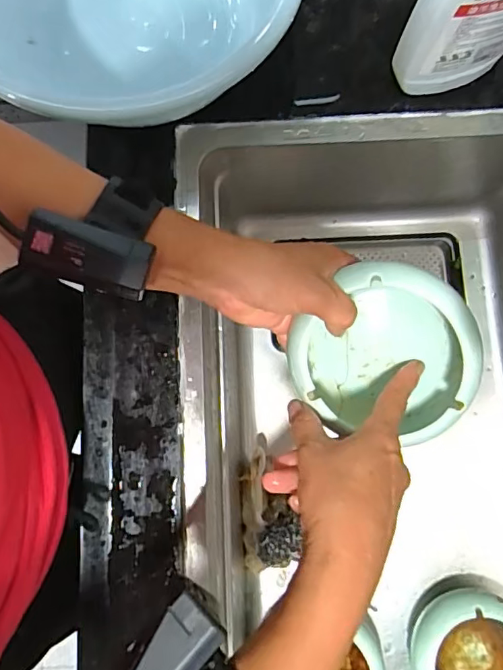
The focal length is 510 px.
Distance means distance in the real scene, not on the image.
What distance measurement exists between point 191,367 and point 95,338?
84mm

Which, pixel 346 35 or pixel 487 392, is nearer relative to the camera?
pixel 346 35

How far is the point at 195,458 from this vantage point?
432mm

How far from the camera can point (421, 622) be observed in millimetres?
572

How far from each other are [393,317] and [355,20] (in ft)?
0.963

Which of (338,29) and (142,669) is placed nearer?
(142,669)

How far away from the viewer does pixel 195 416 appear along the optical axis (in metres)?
0.435

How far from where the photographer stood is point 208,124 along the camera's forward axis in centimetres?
44.8

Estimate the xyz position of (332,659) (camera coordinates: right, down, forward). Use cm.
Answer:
(3.7, 14.9, 25.9)

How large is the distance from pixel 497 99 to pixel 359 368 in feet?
0.926

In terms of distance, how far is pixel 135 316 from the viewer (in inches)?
17.13

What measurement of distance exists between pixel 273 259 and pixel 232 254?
26 mm

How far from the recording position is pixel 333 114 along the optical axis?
1.473 ft

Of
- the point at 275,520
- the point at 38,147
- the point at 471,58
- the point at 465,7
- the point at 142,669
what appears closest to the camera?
the point at 142,669

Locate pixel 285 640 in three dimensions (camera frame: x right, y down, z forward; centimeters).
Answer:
(1.6, 14.2, 26.3)

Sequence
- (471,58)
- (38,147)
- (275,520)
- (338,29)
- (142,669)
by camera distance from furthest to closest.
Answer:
(275,520) > (338,29) > (471,58) > (38,147) > (142,669)

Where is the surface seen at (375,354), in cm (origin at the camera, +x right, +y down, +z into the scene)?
(9.3, 1.3, 39.3)

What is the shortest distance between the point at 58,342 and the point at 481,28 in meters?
0.505

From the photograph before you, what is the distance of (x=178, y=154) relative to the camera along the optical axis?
44.4 centimetres

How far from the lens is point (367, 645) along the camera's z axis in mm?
574

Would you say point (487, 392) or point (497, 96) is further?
point (487, 392)

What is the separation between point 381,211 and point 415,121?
0.185 meters

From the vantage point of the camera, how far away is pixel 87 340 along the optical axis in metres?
0.429
